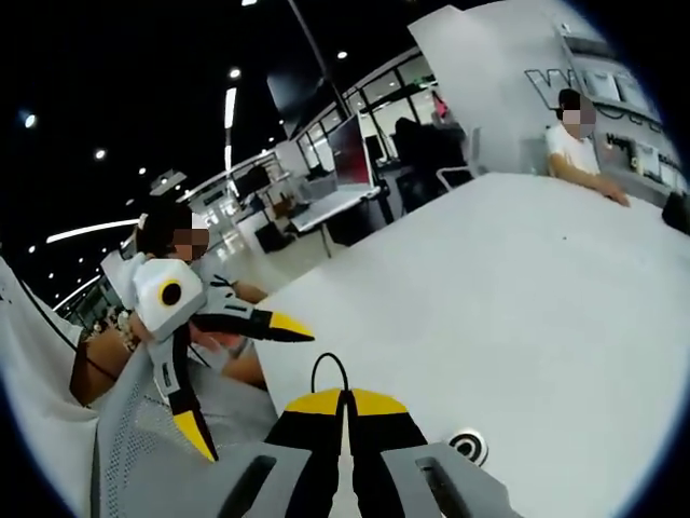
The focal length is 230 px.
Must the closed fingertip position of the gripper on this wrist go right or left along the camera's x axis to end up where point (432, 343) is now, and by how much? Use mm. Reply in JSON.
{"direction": "right", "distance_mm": 101}

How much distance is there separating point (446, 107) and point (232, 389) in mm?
2315

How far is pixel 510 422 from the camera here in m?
0.137

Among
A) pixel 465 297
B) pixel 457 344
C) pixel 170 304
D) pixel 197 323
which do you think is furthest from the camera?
pixel 465 297

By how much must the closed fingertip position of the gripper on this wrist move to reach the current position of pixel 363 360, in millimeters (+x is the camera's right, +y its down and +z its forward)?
(17, 48, 153)

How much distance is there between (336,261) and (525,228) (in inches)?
17.70

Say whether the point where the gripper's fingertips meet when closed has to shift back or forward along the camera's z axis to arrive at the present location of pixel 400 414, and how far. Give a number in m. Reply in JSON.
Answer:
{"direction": "back", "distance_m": 0.051}

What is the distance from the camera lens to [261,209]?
9.625 ft

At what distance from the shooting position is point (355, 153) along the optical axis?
614 millimetres

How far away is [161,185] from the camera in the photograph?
2.721 m

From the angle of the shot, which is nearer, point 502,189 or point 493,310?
point 493,310

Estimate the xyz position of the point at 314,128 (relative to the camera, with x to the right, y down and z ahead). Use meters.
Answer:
(-0.616, -2.712, 3.589)

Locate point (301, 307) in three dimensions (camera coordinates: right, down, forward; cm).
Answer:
(-9.1, 6.3, 44.1)

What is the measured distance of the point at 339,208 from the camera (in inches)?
23.52

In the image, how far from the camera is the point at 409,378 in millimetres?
231

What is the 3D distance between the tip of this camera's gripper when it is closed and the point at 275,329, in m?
0.115

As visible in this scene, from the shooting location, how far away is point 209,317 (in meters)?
0.197

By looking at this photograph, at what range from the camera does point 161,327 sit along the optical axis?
0.150 metres

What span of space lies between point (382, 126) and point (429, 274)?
3.443m

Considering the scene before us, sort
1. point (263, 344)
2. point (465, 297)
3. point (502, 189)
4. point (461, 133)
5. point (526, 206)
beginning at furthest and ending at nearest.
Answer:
point (461, 133), point (502, 189), point (526, 206), point (263, 344), point (465, 297)

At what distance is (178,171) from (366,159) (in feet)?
13.280

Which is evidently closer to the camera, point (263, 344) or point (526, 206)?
point (263, 344)

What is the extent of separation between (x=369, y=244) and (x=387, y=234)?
2.29 inches

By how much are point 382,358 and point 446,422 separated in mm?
118

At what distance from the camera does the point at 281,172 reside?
3864 millimetres

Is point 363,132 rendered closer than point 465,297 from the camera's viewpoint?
No

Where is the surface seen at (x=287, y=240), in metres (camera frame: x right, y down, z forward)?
(-0.845, -0.490, 3.108)
